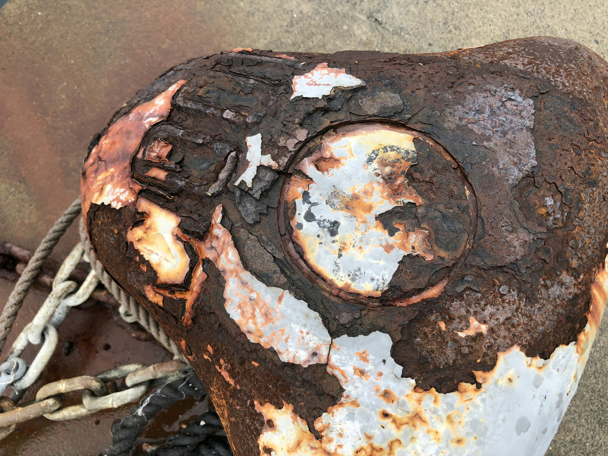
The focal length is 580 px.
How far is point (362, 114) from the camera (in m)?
0.484
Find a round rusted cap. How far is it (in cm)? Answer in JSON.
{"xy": [377, 214], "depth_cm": 46.4}
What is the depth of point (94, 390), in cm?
59.3
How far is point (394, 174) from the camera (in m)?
0.470
